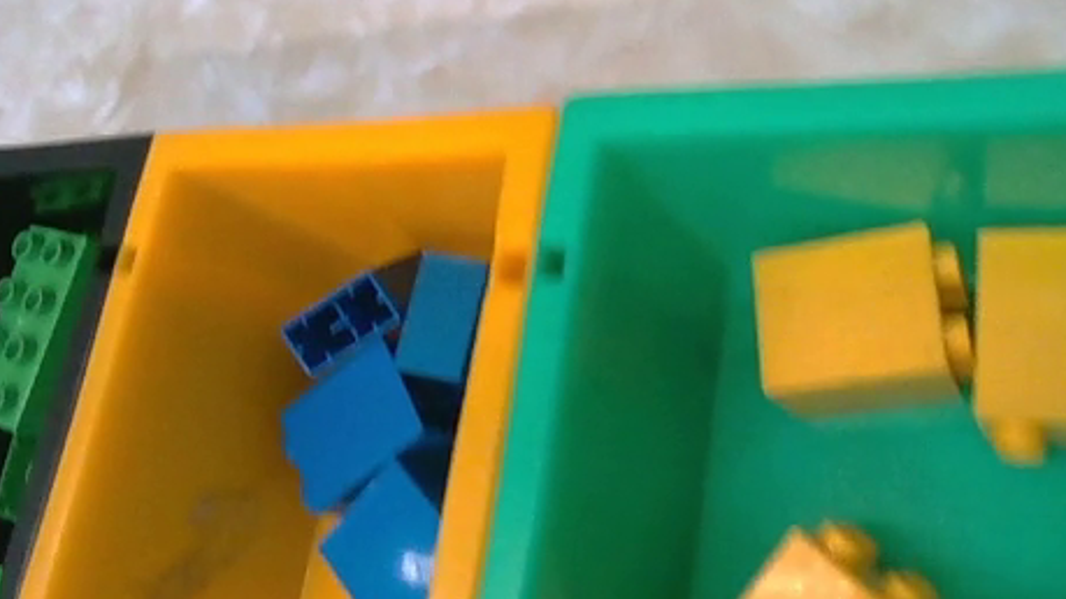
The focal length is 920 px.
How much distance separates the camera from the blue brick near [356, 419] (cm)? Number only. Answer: 23.7
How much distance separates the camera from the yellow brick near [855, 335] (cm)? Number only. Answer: 18.9
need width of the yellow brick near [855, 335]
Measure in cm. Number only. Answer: 4.1
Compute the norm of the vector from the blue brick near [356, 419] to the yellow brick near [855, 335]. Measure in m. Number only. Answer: 0.131
